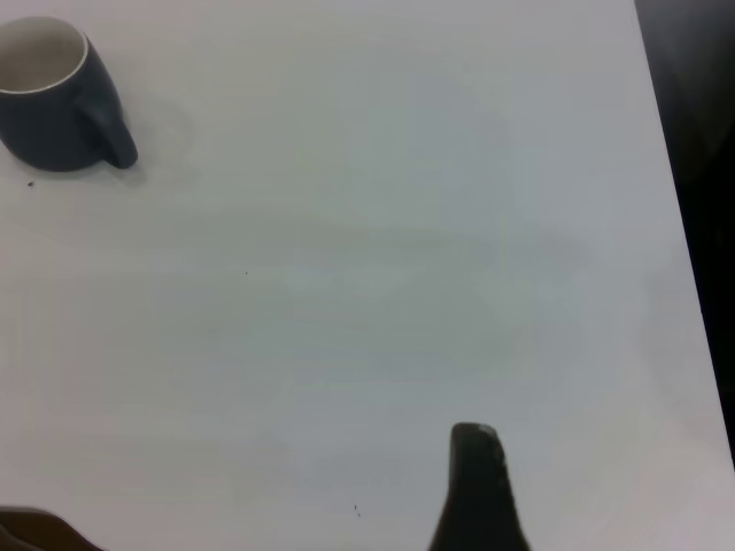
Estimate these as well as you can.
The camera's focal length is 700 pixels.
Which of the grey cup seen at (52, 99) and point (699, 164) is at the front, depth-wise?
grey cup seen at (52, 99)

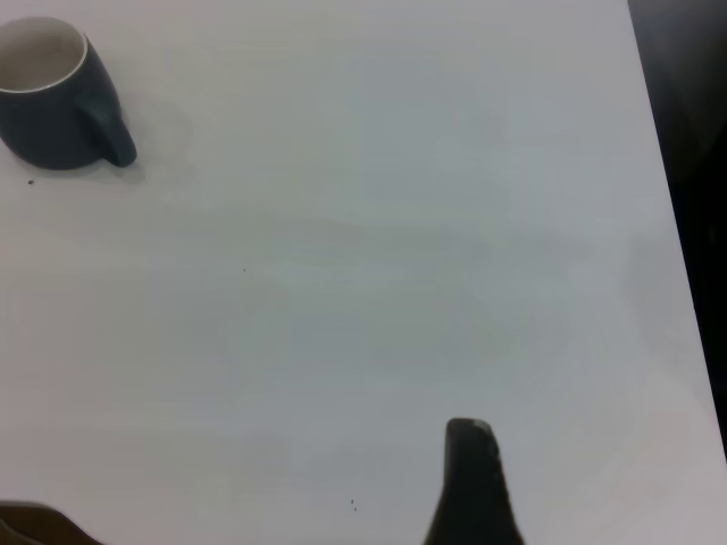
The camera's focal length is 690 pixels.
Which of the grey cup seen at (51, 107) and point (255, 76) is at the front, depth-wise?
grey cup seen at (51, 107)

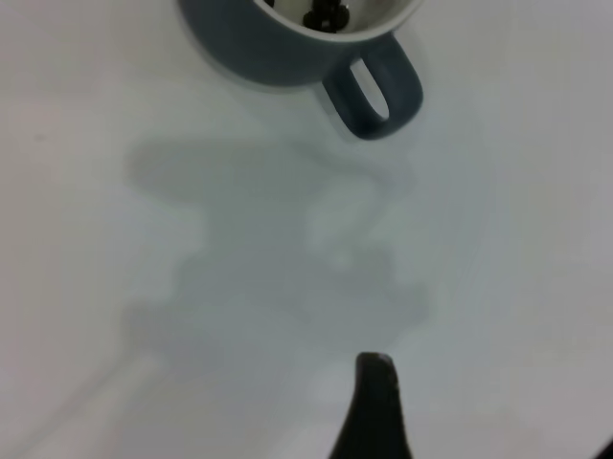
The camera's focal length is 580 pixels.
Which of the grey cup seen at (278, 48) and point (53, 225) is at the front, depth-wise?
grey cup seen at (278, 48)

